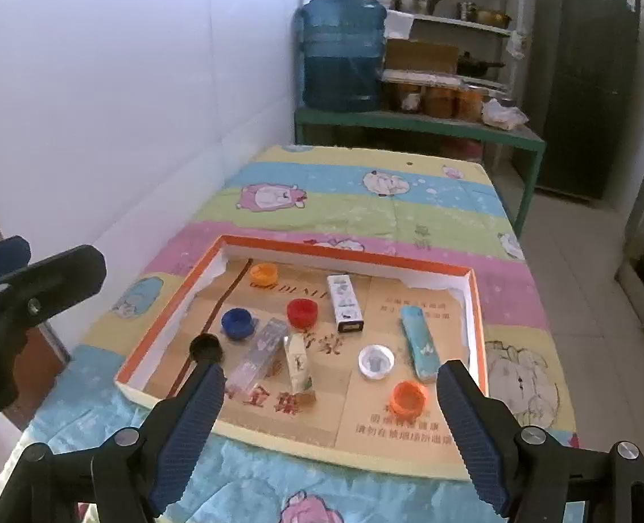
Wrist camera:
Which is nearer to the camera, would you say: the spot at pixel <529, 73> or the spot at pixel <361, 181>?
spot at pixel <361, 181>
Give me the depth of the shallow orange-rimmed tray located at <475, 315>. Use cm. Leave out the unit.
31.4
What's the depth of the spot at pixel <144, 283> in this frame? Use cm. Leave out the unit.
39.4
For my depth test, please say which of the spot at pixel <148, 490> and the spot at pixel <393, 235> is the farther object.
spot at pixel <393, 235>
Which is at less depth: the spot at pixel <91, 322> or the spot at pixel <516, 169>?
spot at pixel <91, 322>
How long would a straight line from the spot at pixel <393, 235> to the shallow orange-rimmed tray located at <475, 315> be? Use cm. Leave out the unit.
18.9
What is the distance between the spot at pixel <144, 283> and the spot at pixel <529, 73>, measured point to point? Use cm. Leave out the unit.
225.9
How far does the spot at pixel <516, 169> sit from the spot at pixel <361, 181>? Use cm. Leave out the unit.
191.2
